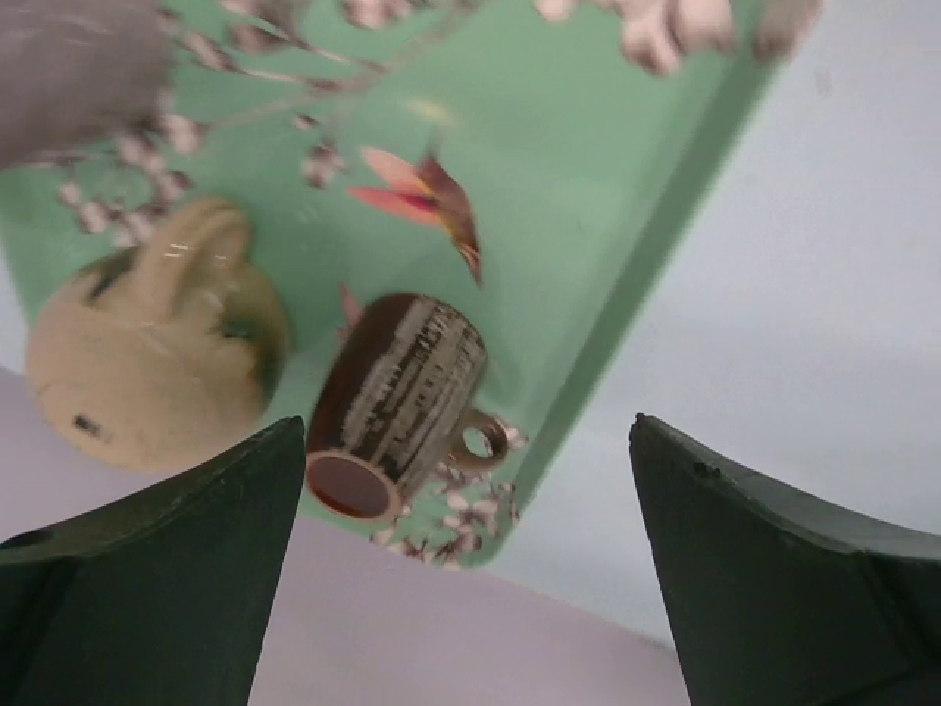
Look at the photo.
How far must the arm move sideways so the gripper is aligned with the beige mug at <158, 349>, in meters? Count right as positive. -0.121
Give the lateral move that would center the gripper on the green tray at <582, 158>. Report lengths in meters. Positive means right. 0.041
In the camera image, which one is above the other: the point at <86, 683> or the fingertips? the fingertips
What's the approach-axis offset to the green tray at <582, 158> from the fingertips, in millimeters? 104
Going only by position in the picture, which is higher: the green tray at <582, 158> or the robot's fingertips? the green tray at <582, 158>
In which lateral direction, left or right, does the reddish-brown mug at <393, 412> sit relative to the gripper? left
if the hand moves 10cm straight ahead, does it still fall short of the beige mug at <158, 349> no
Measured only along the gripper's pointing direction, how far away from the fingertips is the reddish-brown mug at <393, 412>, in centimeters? 4.0
